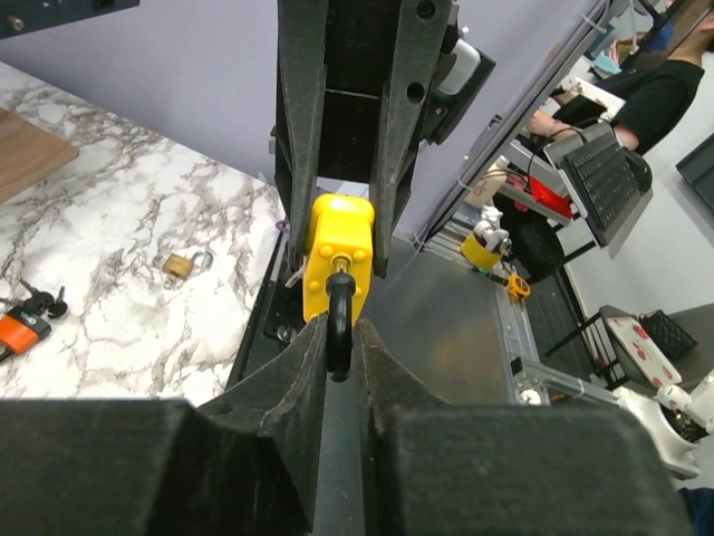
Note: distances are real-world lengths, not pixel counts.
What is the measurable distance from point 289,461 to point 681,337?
7.870 feet

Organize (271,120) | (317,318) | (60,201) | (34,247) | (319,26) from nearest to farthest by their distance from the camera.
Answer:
(317,318) → (319,26) → (34,247) → (60,201) → (271,120)

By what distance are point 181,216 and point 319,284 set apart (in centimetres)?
63.0

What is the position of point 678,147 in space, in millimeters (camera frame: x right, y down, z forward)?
(1844, -725, 2498)

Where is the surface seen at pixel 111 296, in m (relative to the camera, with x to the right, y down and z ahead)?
(-0.336, 0.031, 0.585)

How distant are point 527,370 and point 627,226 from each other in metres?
0.324

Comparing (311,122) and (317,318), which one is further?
(311,122)

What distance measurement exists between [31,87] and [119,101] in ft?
0.446

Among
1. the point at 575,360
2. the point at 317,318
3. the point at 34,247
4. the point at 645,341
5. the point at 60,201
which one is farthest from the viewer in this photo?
the point at 575,360

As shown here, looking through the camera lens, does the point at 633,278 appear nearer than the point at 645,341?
No

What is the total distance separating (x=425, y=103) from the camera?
0.201 meters

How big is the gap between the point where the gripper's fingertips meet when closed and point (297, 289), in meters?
0.584

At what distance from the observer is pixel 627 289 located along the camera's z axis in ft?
8.325

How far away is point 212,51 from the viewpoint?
0.765 meters

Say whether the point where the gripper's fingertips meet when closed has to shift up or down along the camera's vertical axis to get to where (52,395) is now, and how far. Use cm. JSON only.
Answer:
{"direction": "down", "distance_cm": 11.7}

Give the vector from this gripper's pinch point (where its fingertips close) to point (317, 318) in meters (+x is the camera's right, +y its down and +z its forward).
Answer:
(-0.008, -0.004, -0.005)

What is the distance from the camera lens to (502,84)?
0.760m

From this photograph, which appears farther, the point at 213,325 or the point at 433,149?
the point at 433,149

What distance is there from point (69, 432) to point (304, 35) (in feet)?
0.618

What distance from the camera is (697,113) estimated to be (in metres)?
2.457

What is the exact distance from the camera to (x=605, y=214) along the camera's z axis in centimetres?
65.0

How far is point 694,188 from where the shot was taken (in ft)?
7.536

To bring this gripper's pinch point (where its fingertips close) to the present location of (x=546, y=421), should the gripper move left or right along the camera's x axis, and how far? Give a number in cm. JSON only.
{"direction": "right", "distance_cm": 2.0}

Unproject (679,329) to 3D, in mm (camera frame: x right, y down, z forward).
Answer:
(1463, 258, 1975)

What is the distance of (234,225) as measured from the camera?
2.547 feet

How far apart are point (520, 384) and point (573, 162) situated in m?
0.436

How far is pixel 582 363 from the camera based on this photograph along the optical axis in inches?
97.24
